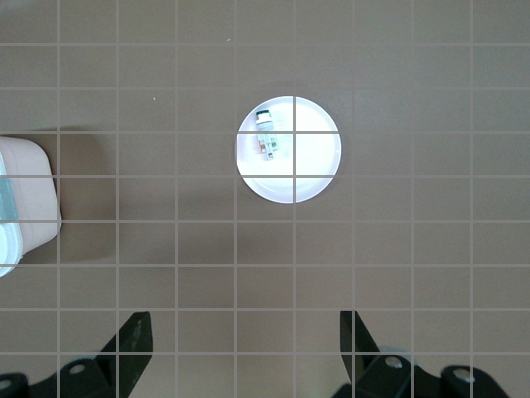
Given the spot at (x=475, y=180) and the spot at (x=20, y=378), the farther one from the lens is the spot at (x=475, y=180).
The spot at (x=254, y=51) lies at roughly 0.556 m from the camera.
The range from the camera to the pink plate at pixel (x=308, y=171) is 0.580 m.
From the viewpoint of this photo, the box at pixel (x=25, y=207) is 0.513 m away.
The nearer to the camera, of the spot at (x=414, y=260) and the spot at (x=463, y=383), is the spot at (x=463, y=383).
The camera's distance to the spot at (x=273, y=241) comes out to 0.607 m.
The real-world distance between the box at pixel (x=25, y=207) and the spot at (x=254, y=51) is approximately 0.459 m.
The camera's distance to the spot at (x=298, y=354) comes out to 0.643 m.
